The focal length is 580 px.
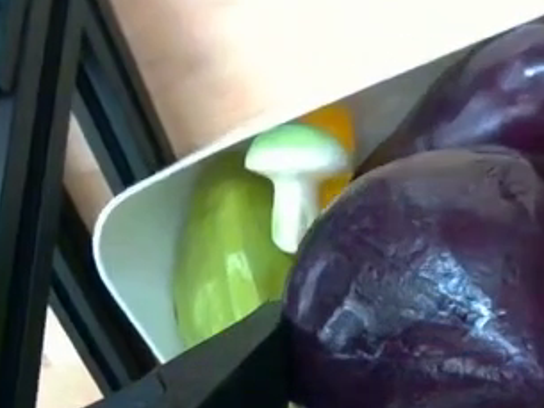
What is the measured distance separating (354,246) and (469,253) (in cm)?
1.8

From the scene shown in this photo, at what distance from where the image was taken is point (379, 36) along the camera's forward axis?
0.667 ft

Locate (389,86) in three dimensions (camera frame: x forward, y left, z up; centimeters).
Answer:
(15.8, -3.3, 3.3)

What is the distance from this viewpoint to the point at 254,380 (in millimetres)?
81

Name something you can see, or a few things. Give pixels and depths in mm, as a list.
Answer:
- pale green cucumber (223, 252): 174 mm
- eggplant (528, 82): 130 mm
- round purple onion (464, 323): 79 mm

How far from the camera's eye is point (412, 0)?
0.20 meters

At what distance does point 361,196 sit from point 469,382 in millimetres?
34

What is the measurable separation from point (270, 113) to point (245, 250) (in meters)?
0.07

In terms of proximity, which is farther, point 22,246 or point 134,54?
point 134,54

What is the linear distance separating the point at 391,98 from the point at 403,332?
95mm

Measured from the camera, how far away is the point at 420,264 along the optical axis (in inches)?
3.29

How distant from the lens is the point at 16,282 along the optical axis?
6.81 inches

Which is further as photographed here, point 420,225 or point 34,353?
point 34,353

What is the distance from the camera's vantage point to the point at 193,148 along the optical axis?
247 millimetres

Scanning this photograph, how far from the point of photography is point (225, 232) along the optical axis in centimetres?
17.6

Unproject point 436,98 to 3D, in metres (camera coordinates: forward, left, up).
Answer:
(0.150, -0.044, 0.028)

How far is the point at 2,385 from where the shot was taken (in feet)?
0.53

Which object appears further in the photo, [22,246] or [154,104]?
[154,104]
